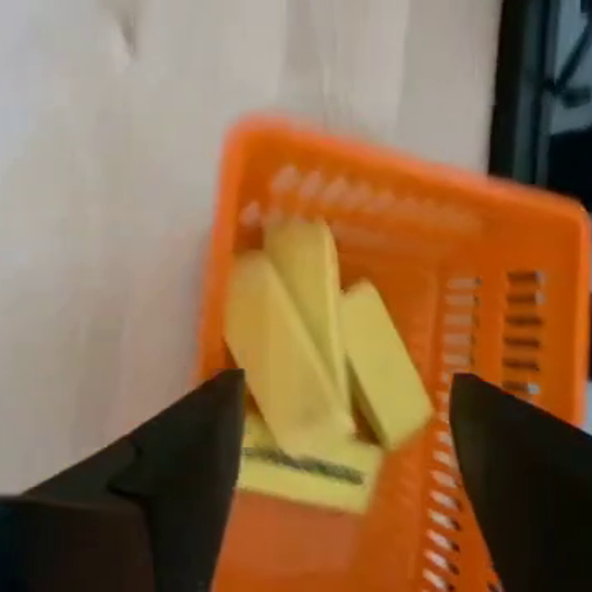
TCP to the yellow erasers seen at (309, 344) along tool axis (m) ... 0.04
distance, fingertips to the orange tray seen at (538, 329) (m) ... 0.09
